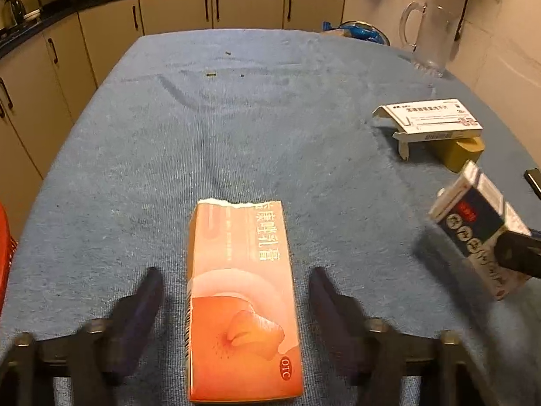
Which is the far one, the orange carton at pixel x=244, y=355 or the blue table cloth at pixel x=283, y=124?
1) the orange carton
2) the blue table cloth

2)

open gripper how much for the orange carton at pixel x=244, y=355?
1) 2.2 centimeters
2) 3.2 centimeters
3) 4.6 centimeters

3)

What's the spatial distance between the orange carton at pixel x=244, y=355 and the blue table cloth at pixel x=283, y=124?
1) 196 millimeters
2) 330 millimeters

1)

